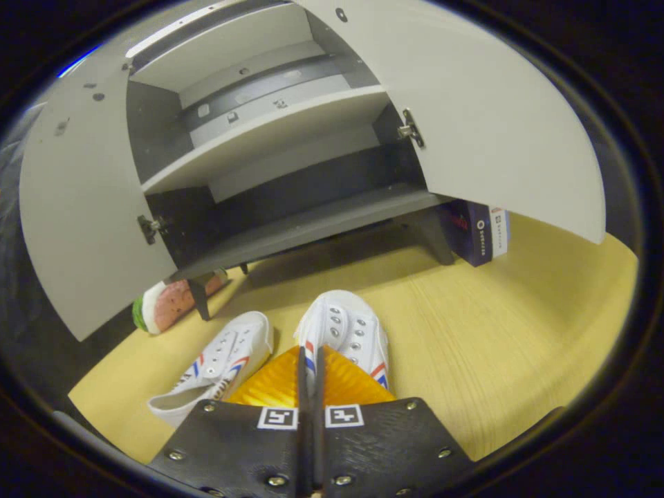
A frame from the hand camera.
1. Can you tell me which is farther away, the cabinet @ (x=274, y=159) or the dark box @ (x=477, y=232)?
The cabinet is the more distant one.
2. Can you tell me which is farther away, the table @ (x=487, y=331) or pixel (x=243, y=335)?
Pixel (x=243, y=335) is the more distant one.
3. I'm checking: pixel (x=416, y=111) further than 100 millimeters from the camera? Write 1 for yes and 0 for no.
1
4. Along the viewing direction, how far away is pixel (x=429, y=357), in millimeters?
About 181 millimeters from the camera.
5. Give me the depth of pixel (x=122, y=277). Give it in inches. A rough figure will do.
8 inches or so.
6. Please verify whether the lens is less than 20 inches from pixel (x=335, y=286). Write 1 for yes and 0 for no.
1
